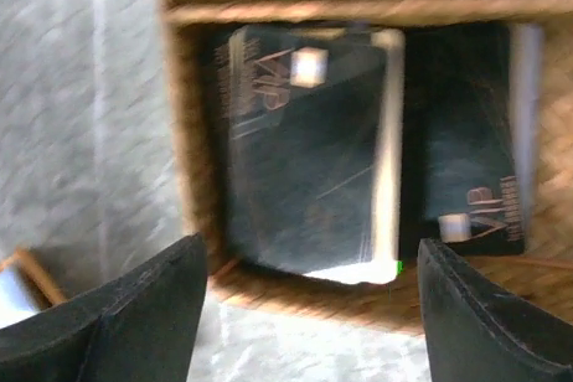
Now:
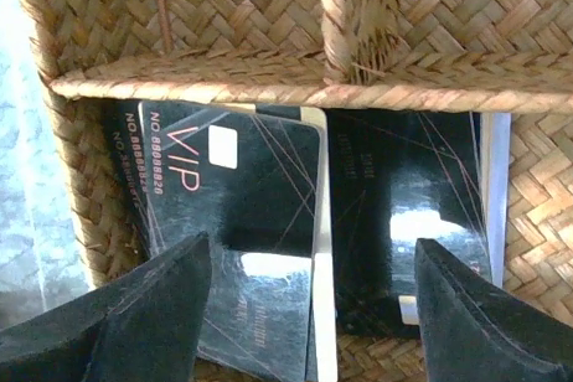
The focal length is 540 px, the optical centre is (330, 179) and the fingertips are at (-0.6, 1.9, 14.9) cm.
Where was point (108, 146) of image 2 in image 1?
[198, 79]
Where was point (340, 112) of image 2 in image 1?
[406, 30]
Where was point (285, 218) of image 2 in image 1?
[355, 133]
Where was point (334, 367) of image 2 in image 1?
[391, 266]
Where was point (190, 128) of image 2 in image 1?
[275, 54]
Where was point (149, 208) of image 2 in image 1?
[232, 131]
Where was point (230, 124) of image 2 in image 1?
[315, 45]
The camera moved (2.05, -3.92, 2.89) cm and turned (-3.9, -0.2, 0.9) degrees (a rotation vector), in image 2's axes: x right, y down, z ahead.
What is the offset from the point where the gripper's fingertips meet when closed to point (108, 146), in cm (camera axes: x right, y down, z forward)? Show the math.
In image 1: (198, 79)
Lens distortion: small
With the camera's turn undone = (198, 79) rotated by (3.9, 0.2, -0.9) degrees = (196, 43)
Shift in y = 43 − 146 = -103 px
Pixels from centre = 43 − 179 = -136 px
Depth = (focal length × move down − pixels from centre × move ahead) ÷ shift = (540 × (-3.92) − (-136) × 2.89) ÷ (-103) = (-2116.8 − (-393.04)) ÷ (-103) = -1723.76 ÷ (-103) = 16.7 cm
Right of the camera = (x − centre x) × depth ÷ focal length = (108 − 330) × 16.7 ÷ 540 = -6.9 cm
Down from the camera = (y − centre y) × depth ÷ focal length = (146 − 179) × 16.7 ÷ 540 = -1.0 cm
From the fingertips = (right, down, depth) − fingertips = (-6.9, -1.0, 16.7) − (-0.6, 1.9, 14.9) = (-6.3, -2.9, 1.8) cm
If I closed now, would that point be between the fingertips? no
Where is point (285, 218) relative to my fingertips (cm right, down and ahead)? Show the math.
In image 1: (355, 133)
Lens distortion: small
With the camera's turn undone = (355, 133) rotated by (3.9, 0.2, -0.9) degrees = (356, 95)
Shift in y = 95 − 218 = -123 px
Pixels from centre = 95 − 179 = -84 px
Depth = (focal length × move down − pixels from centre × move ahead) ÷ shift = (540 × (-3.92) − (-84) × 2.89) ÷ (-123) = (-2116.8 − (-242.76)) ÷ (-123) = -1874.04 ÷ (-123) = 15.2 cm
Right of the camera = (x − centre x) × depth ÷ focal length = (285 − 330) × 15.2 ÷ 540 = -1.3 cm
Down from the camera = (y − centre y) × depth ÷ focal length = (218 − 179) × 15.2 ÷ 540 = 1.1 cm
From the fingertips = (right, down, depth) − fingertips = (-1.3, 1.1, 15.2) − (-0.6, 1.9, 14.9) = (-0.7, -0.8, 0.3) cm
If I closed now, would that point be between the fingertips? maybe
